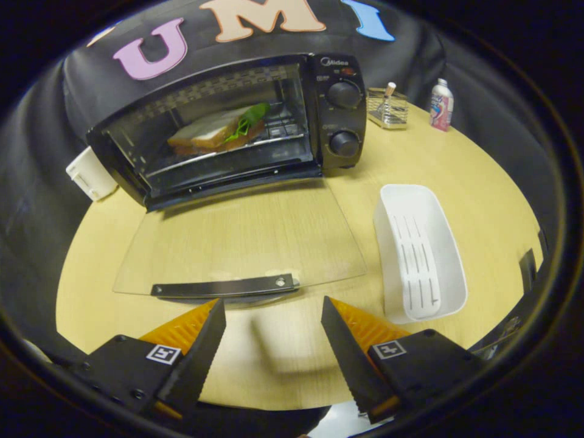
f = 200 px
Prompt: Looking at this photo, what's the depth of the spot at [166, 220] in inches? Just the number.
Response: 10.6

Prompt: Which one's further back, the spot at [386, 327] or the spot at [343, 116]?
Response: spot at [343, 116]

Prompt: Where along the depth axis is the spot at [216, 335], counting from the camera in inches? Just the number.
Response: 4.0

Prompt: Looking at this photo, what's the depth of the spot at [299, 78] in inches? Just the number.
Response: 6.2

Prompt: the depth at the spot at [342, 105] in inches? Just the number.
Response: 7.0

